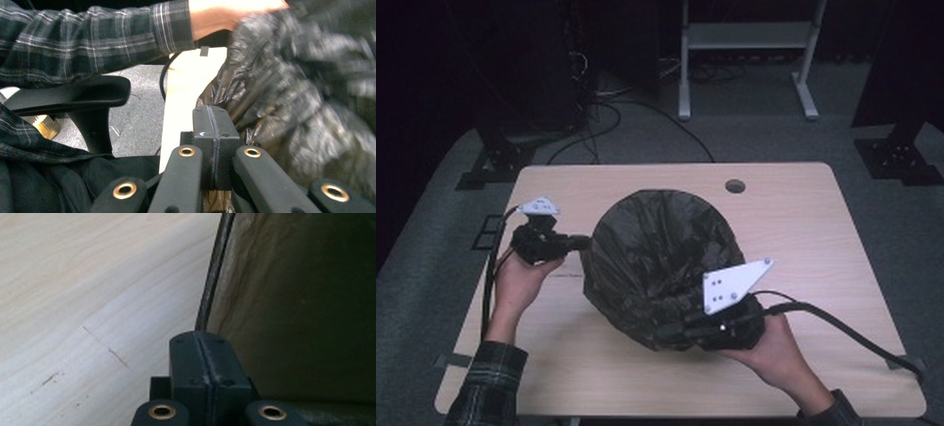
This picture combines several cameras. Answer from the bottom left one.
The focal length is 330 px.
In terms of distance to the camera, between point (x=85, y=333) and point (x=186, y=342) the larger belongs to point (x=85, y=333).
Checking point (x=101, y=413) against point (x=248, y=395), the farther from the camera turns out to be point (x=101, y=413).
The distance between the lens and point (x=67, y=257) is 11 inches.
Comparing point (x=103, y=395) with point (x=154, y=323), the object at greater depth is point (x=154, y=323).
